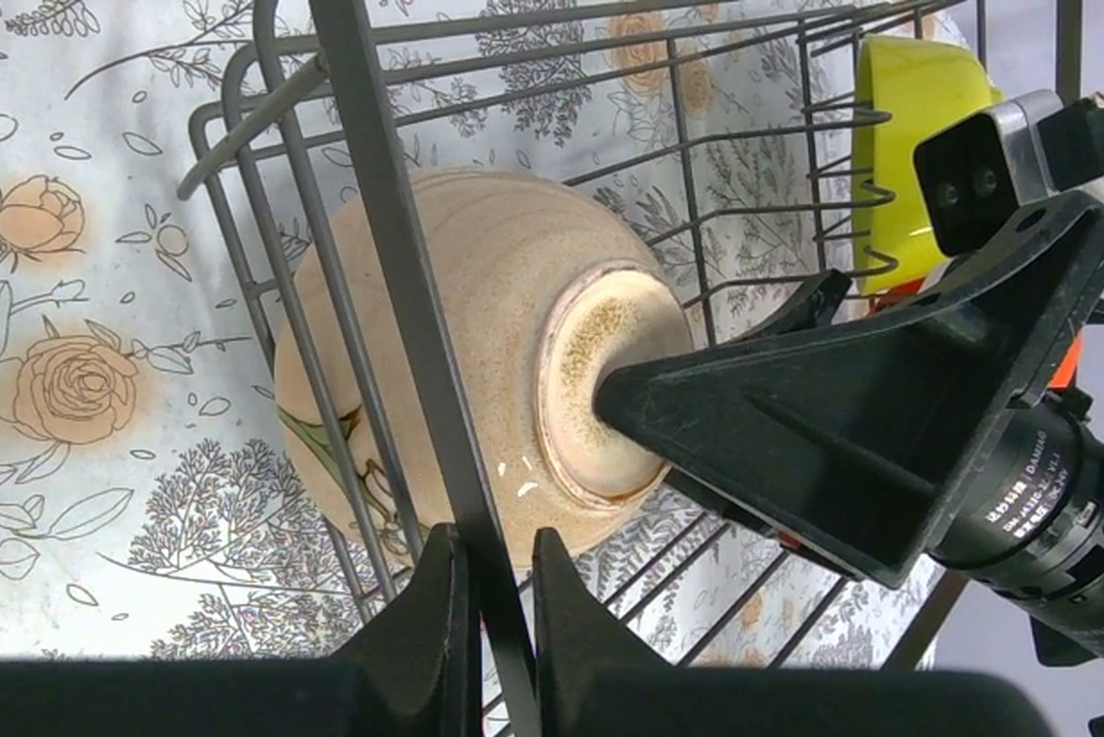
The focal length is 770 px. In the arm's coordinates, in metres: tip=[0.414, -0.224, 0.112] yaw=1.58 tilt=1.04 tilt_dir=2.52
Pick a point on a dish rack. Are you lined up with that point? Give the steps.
Dish rack: pixel (355, 72)
Spot straight below the gripper: (375, 504)
Error right in the image ~ -0.043 m
Error up in the image ~ 0.070 m
Image right, in the arm's axes = (cos(yaw), sin(yaw)) = (cos(1.58), sin(1.58)) = (-0.009, 1.000)
Image up, in the arm's axes = (-sin(yaw), cos(yaw)) = (-1.000, -0.009)
Move = error right * image right + error up * image up = -0.043 * (-0.009, 1.000) + 0.070 * (-1.000, -0.009) = (-0.070, -0.044) m
Goal = tip + move = (0.414, -0.224) + (-0.070, -0.044) = (0.344, -0.268) m
Length of the move = sqrt((-0.070)**2 + (-0.044)**2) = 0.083 m
Lined up (within 0.02 m)? 0.083 >= 0.02, so no
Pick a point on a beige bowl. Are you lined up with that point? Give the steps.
Beige bowl: pixel (561, 309)
Spot straight below the gripper: (375, 504)
Error right in the image ~ 0.029 m
Error up in the image ~ 0.045 m
Image right, in the arm's axes = (cos(yaw), sin(yaw)) = (cos(1.58), sin(1.58)) = (-0.009, 1.000)
Image up, in the arm's axes = (-sin(yaw), cos(yaw)) = (-1.000, -0.009)
Move = error right * image right + error up * image up = 0.029 * (-0.009, 1.000) + 0.045 * (-1.000, -0.009) = (-0.045, 0.029) m
Goal = tip + move = (0.414, -0.224) + (-0.045, 0.029) = (0.369, -0.195) m
Length of the move = sqrt((-0.045)**2 + 0.029**2) = 0.054 m
Lined up (within 0.02 m)? 0.054 >= 0.02, so no
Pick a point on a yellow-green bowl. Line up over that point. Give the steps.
Yellow-green bowl: pixel (920, 81)
Spot straight below the gripper: (375, 504)
Error right in the image ~ 0.223 m
Error up in the image ~ 0.141 m
Image right, in the arm's axes = (cos(yaw), sin(yaw)) = (cos(1.58), sin(1.58)) = (-0.009, 1.000)
Image up, in the arm's axes = (-sin(yaw), cos(yaw)) = (-1.000, -0.009)
Move = error right * image right + error up * image up = 0.223 * (-0.009, 1.000) + 0.141 * (-1.000, -0.009) = (-0.143, 0.222) m
Goal = tip + move = (0.414, -0.224) + (-0.143, 0.222) = (0.271, -0.002) m
Length of the move = sqrt((-0.143)**2 + 0.222**2) = 0.264 m
Lined up before moving (within 0.02 m)? 0.264 >= 0.02, so no
